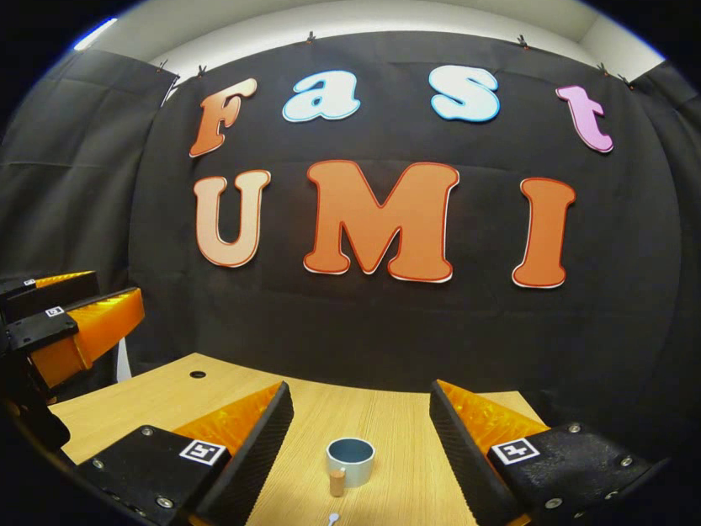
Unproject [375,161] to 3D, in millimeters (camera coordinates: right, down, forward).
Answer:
(57, -270, 591)

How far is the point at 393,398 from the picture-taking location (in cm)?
61.7

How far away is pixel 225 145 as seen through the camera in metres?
0.695

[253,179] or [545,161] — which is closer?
[545,161]

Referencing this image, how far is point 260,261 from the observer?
26.92 inches

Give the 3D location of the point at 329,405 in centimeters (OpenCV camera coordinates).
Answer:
(-5.4, 39.3, 57.9)

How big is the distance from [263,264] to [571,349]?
34.51 inches

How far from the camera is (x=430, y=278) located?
0.588 metres

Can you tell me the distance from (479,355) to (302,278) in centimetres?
49.8

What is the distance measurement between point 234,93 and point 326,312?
869 millimetres

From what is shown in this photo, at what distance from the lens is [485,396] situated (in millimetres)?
578

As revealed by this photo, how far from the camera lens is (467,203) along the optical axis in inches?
21.59

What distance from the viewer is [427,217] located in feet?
1.870

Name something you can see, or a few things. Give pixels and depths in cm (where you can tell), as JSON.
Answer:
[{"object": "cup", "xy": [350, 461]}, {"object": "wooden desk", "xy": [397, 431], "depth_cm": 46.9}]

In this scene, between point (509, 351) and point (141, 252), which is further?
point (141, 252)

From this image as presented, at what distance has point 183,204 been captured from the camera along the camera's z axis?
28.65 inches

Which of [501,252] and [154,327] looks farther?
[154,327]

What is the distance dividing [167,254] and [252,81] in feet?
2.328
